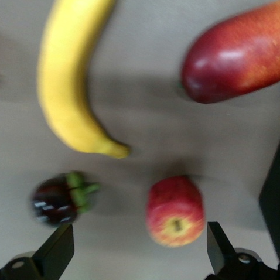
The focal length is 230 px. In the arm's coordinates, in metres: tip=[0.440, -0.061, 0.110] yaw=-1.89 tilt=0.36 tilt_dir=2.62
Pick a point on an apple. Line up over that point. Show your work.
Apple: at (175, 211)
Where the gripper would land: (154, 150)
Gap right in the image: about 0.026 m
Gap up in the image: about -0.039 m
Image right, in the arm's axes = (cos(yaw), sin(yaw)) = (cos(-1.89), sin(-1.89)) = (-0.314, -0.949)
Image up, in the arm's axes = (-sin(yaw), cos(yaw)) = (0.949, -0.314)
Move = gap right * image right + gap up * image up = 0.026 * (-0.314, -0.949) + (-0.039) * (0.949, -0.314) = (-0.045, -0.012) m
Target = tip + move = (0.440, -0.061) + (-0.045, -0.012) = (0.395, -0.073) m
Distance to move = sqrt((-0.045)^2 + (-0.012)^2) = 0.047 m
Lined up before the move (within 0.02 m)? 0.047 >= 0.02, so no
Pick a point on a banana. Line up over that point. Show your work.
Banana: at (68, 81)
Where the gripper would land: (154, 150)
Gap right in the image: about -0.074 m
Gap up in the image: about 0.089 m
Image right, in the arm's axes = (cos(yaw), sin(yaw)) = (cos(-1.89), sin(-1.89)) = (-0.314, -0.949)
Image up, in the arm's axes = (-sin(yaw), cos(yaw)) = (0.949, -0.314)
Move = gap right * image right + gap up * image up = -0.074 * (-0.314, -0.949) + 0.089 * (0.949, -0.314) = (0.108, 0.042) m
Target = tip + move = (0.440, -0.061) + (0.108, 0.042) = (0.548, -0.019) m
Distance to move = sqrt(0.108^2 + 0.042^2) = 0.116 m
Lined up before the move (within 0.02 m)? 0.116 >= 0.02, so no
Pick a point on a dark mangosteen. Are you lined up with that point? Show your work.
Dark mangosteen: at (54, 197)
Where the gripper would land: (154, 150)
Gap right in the image: about -0.110 m
Gap up in the image: about -0.039 m
Image right, in the arm's axes = (cos(yaw), sin(yaw)) = (cos(-1.89), sin(-1.89)) = (-0.314, -0.949)
Image up, in the arm's axes = (-sin(yaw), cos(yaw)) = (0.949, -0.314)
Move = gap right * image right + gap up * image up = -0.110 * (-0.314, -0.949) + (-0.039) * (0.949, -0.314) = (-0.002, 0.117) m
Target = tip + move = (0.440, -0.061) + (-0.002, 0.117) = (0.438, 0.056) m
Distance to move = sqrt((-0.002)^2 + 0.117^2) = 0.117 m
Lined up (within 0.02 m)? 0.117 >= 0.02, so no
